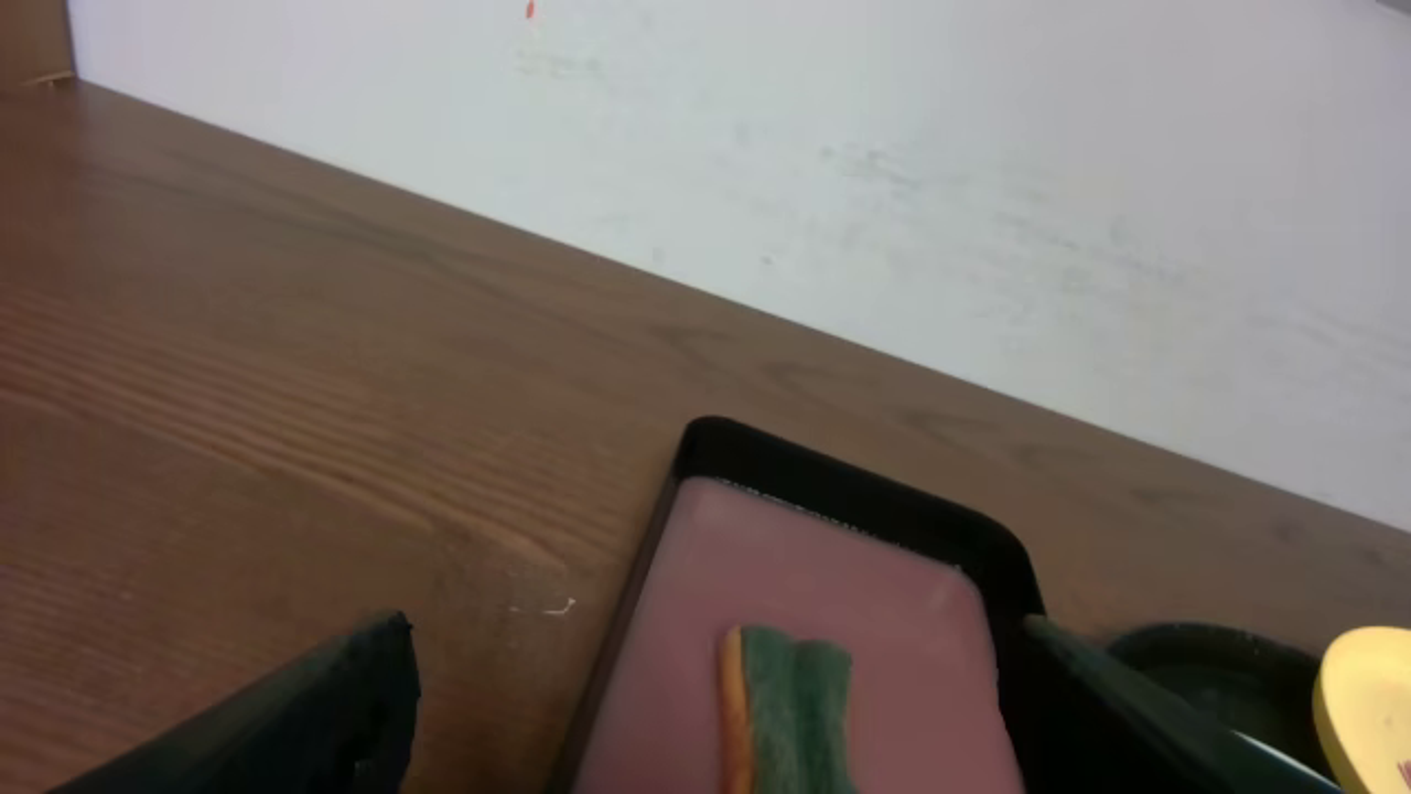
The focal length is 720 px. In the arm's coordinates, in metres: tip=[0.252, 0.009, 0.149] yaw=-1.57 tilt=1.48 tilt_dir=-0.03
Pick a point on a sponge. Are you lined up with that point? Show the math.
Sponge: pixel (785, 706)
Spot straight below the gripper: below the image
Error right in the image ≈ 0.077 m
Error up in the image ≈ 0.103 m
Image right, in the arm's axes = (cos(yaw), sin(yaw)) = (cos(-1.57), sin(-1.57)) = (0.001, -1.000)
Image up, in the arm's axes = (-sin(yaw), cos(yaw)) = (1.000, 0.001)
Move = error right × image right + error up × image up = 0.077 × (0.001, -1.000) + 0.103 × (1.000, 0.001) = (0.103, -0.077) m
New position = tip + move = (0.252, 0.009) + (0.103, -0.077) = (0.355, -0.068) m
Length of the move = √(0.103² + (-0.077)²) = 0.129 m
Lined up (within 0.02 m)? 0.129 ≥ 0.02, so no
